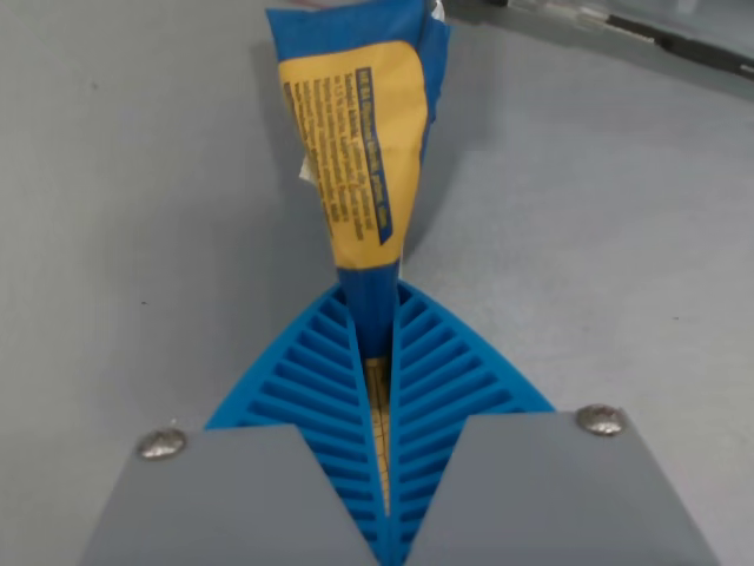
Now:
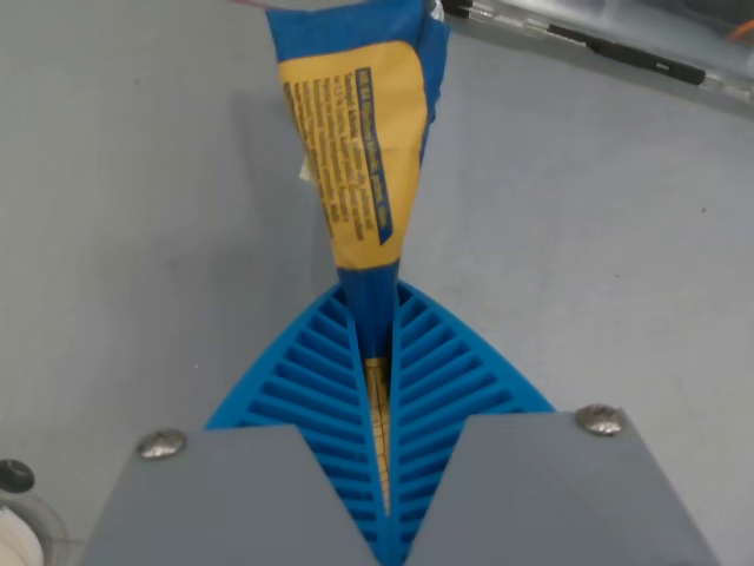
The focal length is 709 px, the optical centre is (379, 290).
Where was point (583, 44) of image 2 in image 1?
[651, 40]
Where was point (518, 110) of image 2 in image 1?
[565, 119]
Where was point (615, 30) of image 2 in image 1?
[694, 23]
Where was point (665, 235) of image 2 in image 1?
[737, 268]
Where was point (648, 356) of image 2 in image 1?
[710, 407]
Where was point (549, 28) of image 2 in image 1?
[609, 20]
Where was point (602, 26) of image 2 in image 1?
[677, 18]
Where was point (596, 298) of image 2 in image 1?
[652, 341]
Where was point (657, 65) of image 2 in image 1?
[742, 67]
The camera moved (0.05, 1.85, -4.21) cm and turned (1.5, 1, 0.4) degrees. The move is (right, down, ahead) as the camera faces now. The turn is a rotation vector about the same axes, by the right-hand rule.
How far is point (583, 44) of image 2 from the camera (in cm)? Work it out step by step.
Match in image 1: (651, 40)
Lens distortion: small
Without the rotation = (651, 40) rotated by (-1.5, -1, -0.4) degrees = (633, 60)
Parallax in x = 633 − 583 = 50 px
Pixels from centre = 633 − 379 = 254 px
Depth = (focal length × move right − pixels from centre × move ahead) ÷ parallax = (709 × 0.05 − 254 × (-4.21)) ÷ 50 = (35.45 − (-1069.34)) ÷ 50 = 1104.79 ÷ 50 = 22.1 cm
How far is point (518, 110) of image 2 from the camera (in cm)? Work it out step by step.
Match in image 1: (565, 119)
Lens distortion: small
Without the rotation = (565, 119) rotated by (-1.5, -1, -0.4) degrees = (550, 138)
Parallax in x = 550 − 518 = 32 px
Pixels from centre = 550 − 379 = 171 px
Depth = (focal length × move right − pixels from centre × move ahead) ÷ parallax = (709 × 0.05 − 171 × (-4.21)) ÷ 32 = (35.45 − (-719.91)) ÷ 32 = 755.36 ÷ 32 = 23.6 cm
